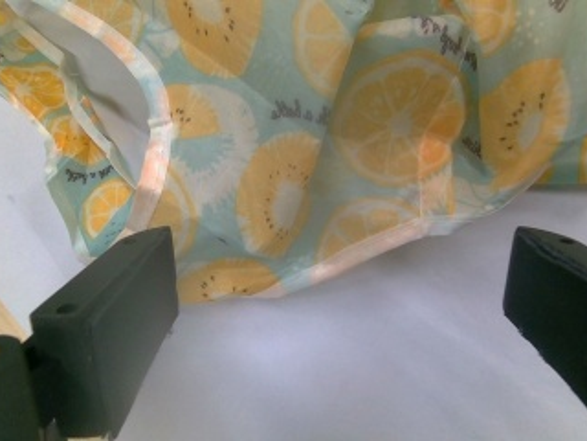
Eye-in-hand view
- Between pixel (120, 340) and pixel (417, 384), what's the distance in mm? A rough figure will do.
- I get 130 mm.
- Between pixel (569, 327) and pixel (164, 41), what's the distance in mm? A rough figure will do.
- I get 155 mm.
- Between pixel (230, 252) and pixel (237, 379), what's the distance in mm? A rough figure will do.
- I get 62 mm.
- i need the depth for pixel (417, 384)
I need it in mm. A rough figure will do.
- Maybe 161 mm.
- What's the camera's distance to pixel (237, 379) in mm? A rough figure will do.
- About 174 mm from the camera.
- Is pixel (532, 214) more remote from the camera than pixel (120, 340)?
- Yes
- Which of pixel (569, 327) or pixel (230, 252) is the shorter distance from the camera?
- Closer: pixel (569, 327)
